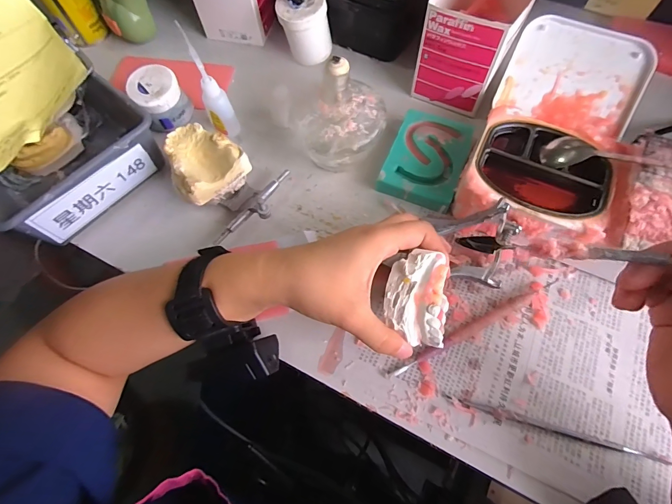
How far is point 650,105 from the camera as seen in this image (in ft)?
1.34

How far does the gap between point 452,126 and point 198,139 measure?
0.26 m

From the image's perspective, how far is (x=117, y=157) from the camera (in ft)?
1.08

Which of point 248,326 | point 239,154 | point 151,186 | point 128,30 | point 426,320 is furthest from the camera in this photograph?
point 128,30

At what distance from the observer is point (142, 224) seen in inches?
13.82

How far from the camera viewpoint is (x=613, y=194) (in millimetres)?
292

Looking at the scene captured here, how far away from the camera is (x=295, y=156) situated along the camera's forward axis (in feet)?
1.29

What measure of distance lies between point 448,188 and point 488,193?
0.158ft

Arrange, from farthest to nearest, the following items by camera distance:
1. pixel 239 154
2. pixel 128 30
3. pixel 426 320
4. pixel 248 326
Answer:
1. pixel 128 30
2. pixel 239 154
3. pixel 248 326
4. pixel 426 320

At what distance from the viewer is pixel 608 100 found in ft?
1.12

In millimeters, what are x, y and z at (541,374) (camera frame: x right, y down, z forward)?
(169, 100, 287)

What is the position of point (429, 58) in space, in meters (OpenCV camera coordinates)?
(0.099, -0.206, 0.369)

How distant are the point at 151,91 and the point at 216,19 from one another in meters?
0.16

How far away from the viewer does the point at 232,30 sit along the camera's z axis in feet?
1.51

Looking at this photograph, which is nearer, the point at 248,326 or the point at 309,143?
the point at 248,326

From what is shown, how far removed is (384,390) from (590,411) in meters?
0.16

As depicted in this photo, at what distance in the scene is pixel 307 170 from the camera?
0.38m

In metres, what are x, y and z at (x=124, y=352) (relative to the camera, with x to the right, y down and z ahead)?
(-0.167, 0.079, 0.281)

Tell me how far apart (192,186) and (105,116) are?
179 millimetres

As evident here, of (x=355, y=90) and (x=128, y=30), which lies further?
(x=128, y=30)

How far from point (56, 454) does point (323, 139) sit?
11.88 inches

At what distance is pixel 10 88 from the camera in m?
0.35
